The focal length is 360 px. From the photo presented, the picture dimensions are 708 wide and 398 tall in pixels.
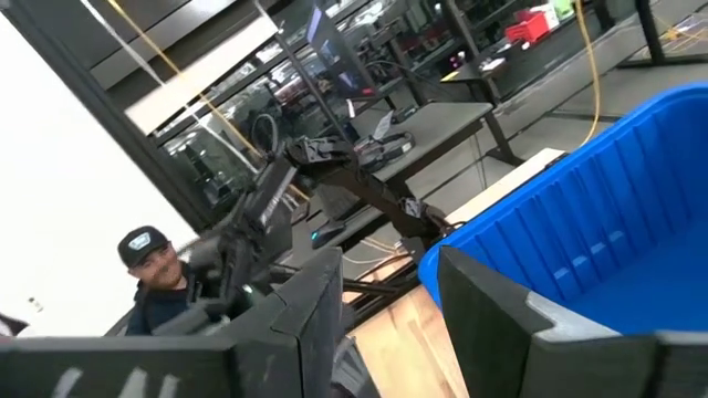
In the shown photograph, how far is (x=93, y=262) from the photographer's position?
2721mm

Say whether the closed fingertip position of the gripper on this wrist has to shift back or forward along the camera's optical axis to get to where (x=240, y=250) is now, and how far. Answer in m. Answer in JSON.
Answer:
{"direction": "forward", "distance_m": 0.266}

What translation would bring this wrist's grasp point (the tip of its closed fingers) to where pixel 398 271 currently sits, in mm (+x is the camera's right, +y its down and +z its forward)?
(79, 151, 738)

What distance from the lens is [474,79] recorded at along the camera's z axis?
2354 millimetres

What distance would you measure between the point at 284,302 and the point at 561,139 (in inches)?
122.68

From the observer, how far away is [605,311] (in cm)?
49.8

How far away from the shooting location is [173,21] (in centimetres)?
313.3

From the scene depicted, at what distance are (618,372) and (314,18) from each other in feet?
4.167

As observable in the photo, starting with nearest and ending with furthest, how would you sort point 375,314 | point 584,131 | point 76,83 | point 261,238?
point 261,238 < point 76,83 < point 375,314 < point 584,131

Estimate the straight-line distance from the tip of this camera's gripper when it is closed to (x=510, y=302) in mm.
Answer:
44

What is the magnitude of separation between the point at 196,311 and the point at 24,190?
3131 mm

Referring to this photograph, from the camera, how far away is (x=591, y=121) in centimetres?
270.5

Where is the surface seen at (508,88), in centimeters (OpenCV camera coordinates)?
(153.3, -114.8, 372.7)

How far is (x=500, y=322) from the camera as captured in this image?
0.068 m

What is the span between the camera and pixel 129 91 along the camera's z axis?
10.566 ft

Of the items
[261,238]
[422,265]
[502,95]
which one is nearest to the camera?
[261,238]

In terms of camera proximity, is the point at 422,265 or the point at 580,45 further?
the point at 580,45

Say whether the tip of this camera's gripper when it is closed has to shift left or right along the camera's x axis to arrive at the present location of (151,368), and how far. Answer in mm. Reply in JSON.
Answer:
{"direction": "left", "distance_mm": 32}

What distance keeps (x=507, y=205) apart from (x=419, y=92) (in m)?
1.194

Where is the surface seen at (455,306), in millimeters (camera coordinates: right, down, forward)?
(24, 27, 91)

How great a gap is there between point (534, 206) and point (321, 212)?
96.4 centimetres

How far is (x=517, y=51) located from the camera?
2.299m

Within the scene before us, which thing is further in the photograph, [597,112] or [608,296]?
[597,112]

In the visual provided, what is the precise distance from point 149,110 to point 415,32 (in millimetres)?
2717

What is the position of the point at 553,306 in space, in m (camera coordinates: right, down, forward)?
(0.037, 0.020, 0.068)

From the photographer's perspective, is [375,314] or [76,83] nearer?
[76,83]

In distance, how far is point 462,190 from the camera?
2.953 metres
